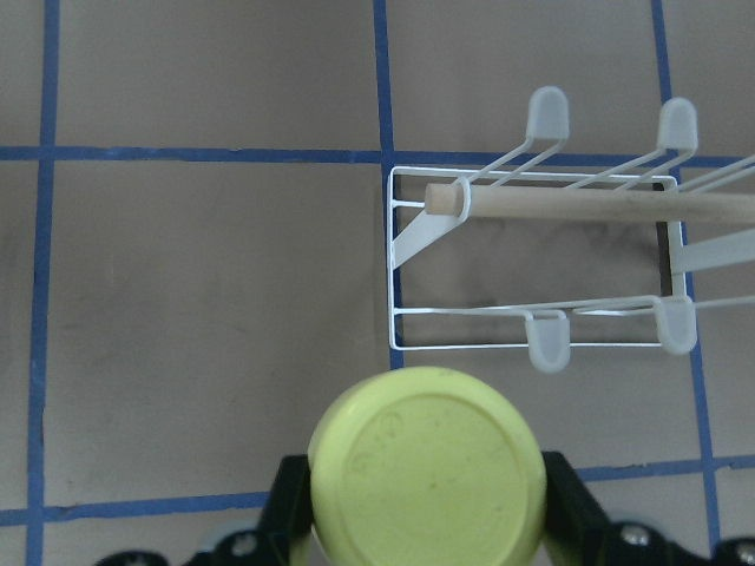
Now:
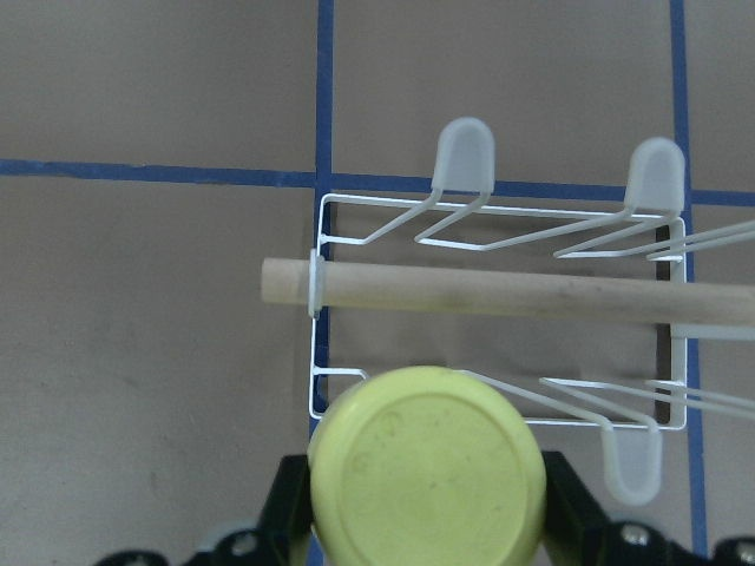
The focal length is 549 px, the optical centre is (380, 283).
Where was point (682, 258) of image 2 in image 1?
hidden
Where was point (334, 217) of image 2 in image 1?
[398, 187]
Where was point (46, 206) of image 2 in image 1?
[160, 186]
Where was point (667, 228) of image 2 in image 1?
[660, 185]
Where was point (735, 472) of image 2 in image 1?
[728, 379]
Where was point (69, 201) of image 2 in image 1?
[178, 180]
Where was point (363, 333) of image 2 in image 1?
[429, 280]
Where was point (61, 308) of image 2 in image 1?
[179, 270]
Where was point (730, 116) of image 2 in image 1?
[704, 96]
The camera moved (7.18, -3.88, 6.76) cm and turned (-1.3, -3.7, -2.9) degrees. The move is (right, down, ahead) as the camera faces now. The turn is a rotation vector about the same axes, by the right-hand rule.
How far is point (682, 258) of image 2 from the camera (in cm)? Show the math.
Same point in image 1: hidden, so can't triangulate
Estimated depth ≈ 34.5 cm
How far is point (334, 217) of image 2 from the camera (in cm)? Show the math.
Same point in image 1: (398, 187)
Lens distortion: small
Corrected for the turn = (398, 187) rotated by (1.3, 3.7, 2.9) degrees = (439, 176)
Disparity in x = 439 - 334 = 105 px
Pixels from centre = 439 - 380 = 59 px
Depth = (focal length · move right - pixels from centre · move ahead) / disparity = (549 · 7.18 - 59 · 6.76) / 105 = (3941.82 - 398.84) / 105 = 3542.98 / 105 = 33.7 cm
